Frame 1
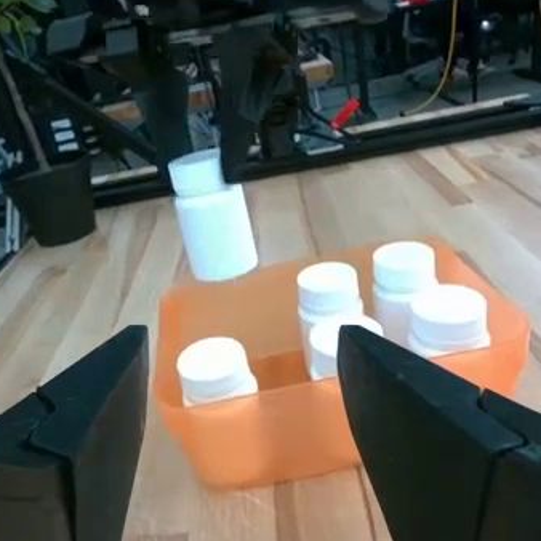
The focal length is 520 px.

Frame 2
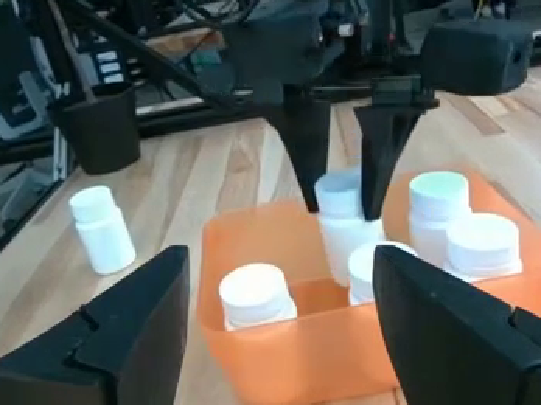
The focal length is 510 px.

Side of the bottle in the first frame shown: right.
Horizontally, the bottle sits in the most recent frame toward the left.
